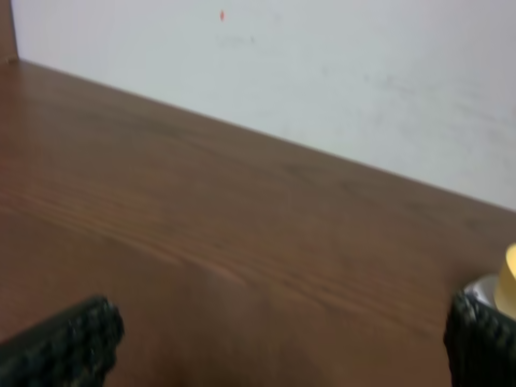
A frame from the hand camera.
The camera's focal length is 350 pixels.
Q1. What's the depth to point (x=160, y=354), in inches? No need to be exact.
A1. 10 inches.

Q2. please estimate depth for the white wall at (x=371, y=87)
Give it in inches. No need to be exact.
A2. 21 inches.

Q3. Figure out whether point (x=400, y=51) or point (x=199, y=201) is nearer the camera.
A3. Point (x=199, y=201).

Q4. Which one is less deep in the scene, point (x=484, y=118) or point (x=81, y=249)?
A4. Point (x=81, y=249).

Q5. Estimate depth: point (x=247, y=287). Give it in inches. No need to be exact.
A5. 12 inches.

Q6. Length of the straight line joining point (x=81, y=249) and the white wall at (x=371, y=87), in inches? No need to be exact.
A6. 18 inches.

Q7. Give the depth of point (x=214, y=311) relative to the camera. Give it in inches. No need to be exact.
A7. 11 inches.

